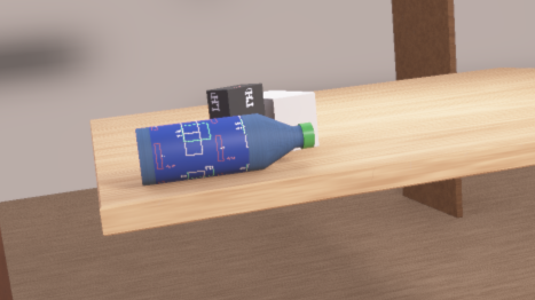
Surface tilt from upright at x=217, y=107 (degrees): 0
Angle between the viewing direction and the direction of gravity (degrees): 80
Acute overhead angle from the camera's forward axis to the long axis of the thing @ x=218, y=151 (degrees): 78
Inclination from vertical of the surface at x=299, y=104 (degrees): 0
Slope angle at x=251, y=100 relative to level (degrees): 90
